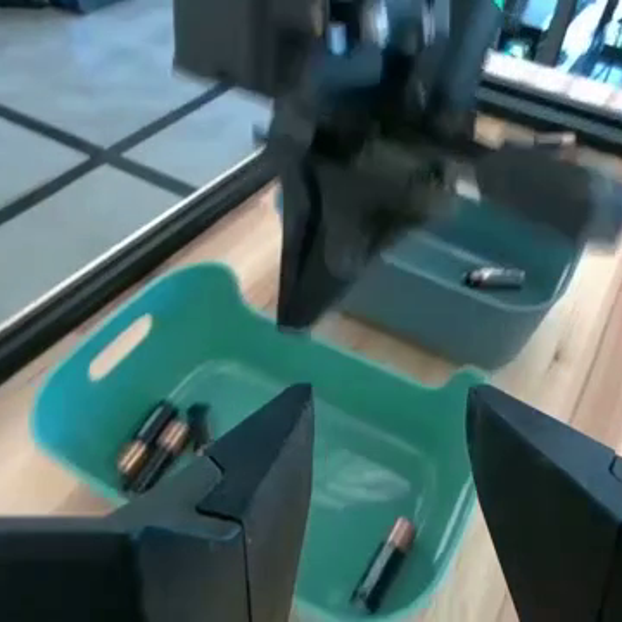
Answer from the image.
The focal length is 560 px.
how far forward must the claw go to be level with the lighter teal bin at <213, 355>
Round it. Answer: 24cm
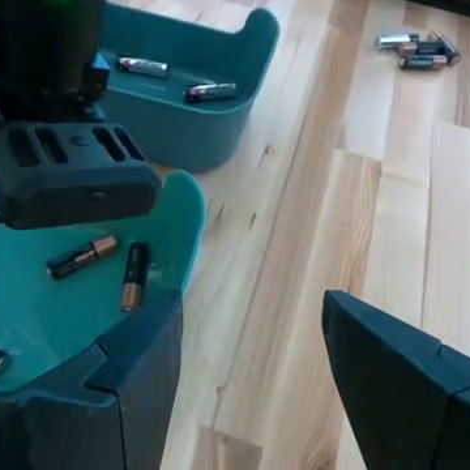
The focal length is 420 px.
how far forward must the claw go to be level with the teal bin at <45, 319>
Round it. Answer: 14cm
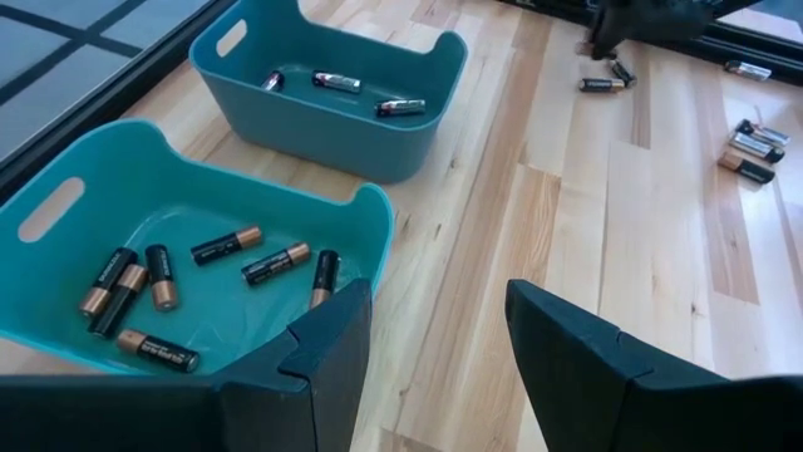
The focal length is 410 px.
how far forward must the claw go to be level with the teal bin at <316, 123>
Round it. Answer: 22cm
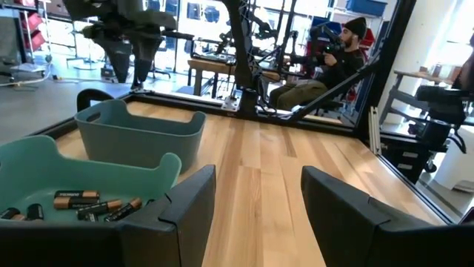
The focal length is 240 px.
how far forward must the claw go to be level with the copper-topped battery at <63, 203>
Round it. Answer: 15cm
